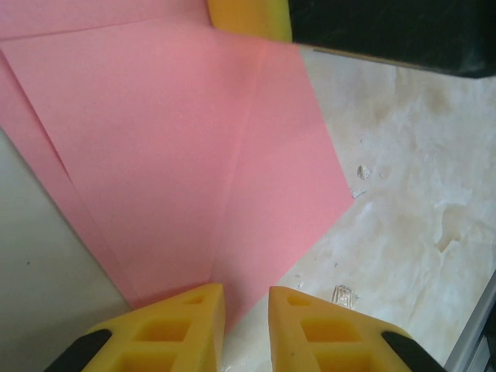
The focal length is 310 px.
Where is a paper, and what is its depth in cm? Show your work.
Position in the image: (190, 166)
Endpoints: (107, 27), (281, 274)
Size in the image = √((281 − 107)² + (274 − 27)²) = 302 px
True size ≈ 9.4 cm
Distance = focal length × true size / size in the image = 310 × 9.4 / 302 = 9.6 cm
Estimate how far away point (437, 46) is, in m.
0.049
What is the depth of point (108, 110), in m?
0.077
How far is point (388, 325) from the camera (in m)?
0.067
